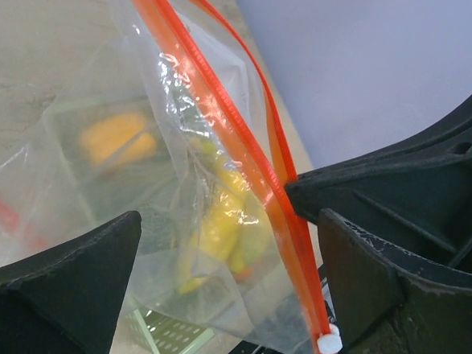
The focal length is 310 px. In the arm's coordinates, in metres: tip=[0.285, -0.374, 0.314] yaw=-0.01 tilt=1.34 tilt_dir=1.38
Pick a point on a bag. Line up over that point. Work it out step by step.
Bag: pixel (141, 137)
Where the gripper would land: (81, 272)
Error right in the image: about 0.027 m
Error up in the image: about 0.165 m
Image right, in the arm's axes = (cos(yaw), sin(yaw)) = (cos(-0.01), sin(-0.01)) = (1.000, -0.010)
Image up, in the arm's axes = (-sin(yaw), cos(yaw)) = (0.010, 1.000)
Move = error right * image right + error up * image up = 0.027 * (1.000, -0.010) + 0.165 * (0.010, 1.000) = (0.029, 0.165) m
Target = tip + move = (0.285, -0.374) + (0.029, 0.165) = (0.314, -0.209) m
Length of the move = sqrt(0.029^2 + 0.165^2) = 0.168 m
Already lined up (within 0.02 m)? 0.168 >= 0.02, so no
